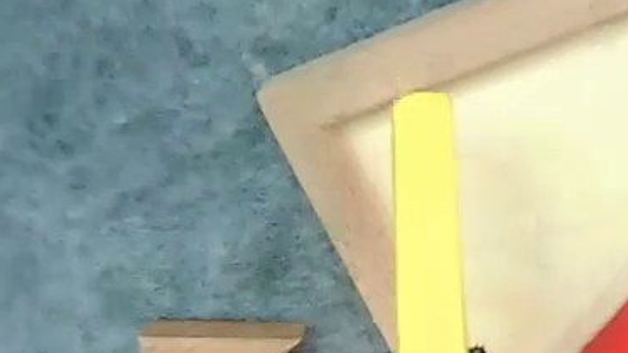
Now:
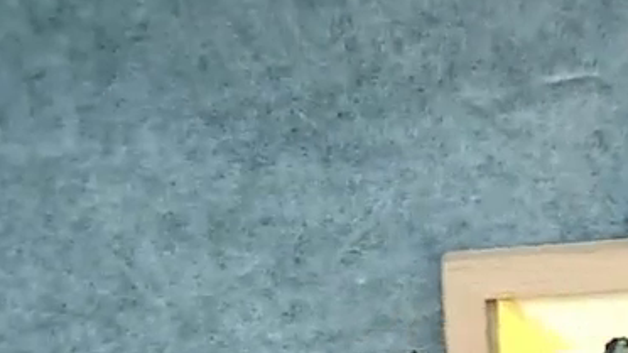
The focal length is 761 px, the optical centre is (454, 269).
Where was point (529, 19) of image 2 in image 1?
out of view
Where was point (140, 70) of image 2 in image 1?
out of view
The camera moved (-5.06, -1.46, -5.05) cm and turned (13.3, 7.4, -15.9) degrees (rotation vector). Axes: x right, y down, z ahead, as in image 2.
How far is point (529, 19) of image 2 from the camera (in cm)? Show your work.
In image 1: out of view, so can't triangulate
Depth ≈ 16.2 cm
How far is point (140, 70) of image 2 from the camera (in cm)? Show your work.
In image 1: out of view, so can't triangulate
Depth ≈ 16.6 cm
